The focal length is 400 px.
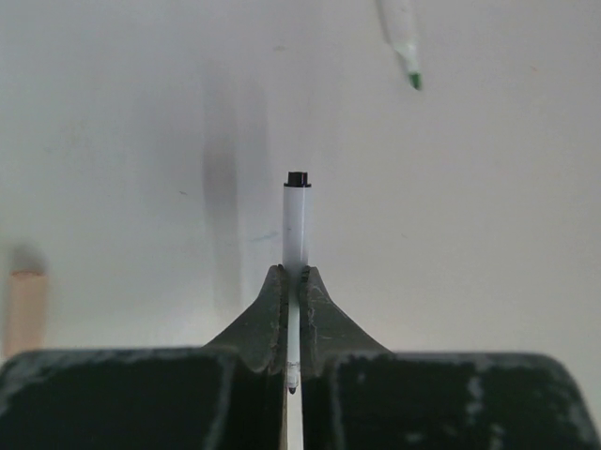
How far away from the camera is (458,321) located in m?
0.204

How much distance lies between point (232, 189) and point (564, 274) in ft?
0.606

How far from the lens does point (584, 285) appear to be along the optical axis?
0.223 m

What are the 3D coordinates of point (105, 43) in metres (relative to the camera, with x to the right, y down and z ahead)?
(-0.071, -0.066, 0.146)

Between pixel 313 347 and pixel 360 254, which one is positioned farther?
pixel 360 254

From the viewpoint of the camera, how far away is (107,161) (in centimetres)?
15.2

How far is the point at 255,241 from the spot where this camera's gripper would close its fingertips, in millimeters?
30

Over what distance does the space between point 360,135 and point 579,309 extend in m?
0.164

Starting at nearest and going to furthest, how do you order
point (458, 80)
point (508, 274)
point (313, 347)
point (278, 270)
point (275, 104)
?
point (313, 347) → point (278, 270) → point (275, 104) → point (458, 80) → point (508, 274)

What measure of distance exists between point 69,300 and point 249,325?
0.101 metres

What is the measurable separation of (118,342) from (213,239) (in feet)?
0.183

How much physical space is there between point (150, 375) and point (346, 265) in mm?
154

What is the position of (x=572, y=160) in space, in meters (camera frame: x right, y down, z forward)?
(0.142, -0.034, 0.209)

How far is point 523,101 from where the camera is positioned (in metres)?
0.197

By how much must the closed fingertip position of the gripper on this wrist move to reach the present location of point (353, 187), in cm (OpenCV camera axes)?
(2.5, -3.5, 3.0)

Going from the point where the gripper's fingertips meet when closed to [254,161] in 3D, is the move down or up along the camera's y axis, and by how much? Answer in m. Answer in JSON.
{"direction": "up", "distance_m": 0.044}

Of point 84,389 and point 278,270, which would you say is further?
point 278,270

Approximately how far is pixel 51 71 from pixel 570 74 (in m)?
0.234

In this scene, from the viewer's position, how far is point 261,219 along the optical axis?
170 millimetres

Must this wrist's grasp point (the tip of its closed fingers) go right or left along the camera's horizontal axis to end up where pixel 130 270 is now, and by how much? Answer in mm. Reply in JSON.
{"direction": "left", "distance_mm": 66}

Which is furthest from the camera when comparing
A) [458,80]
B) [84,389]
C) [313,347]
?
[458,80]

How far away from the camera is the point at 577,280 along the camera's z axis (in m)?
0.221

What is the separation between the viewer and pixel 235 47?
158 millimetres

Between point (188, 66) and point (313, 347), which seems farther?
point (188, 66)

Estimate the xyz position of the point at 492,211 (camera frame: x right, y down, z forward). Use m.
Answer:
(0.096, -0.007, 0.200)

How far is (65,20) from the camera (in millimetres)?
142

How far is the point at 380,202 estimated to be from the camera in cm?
18.4
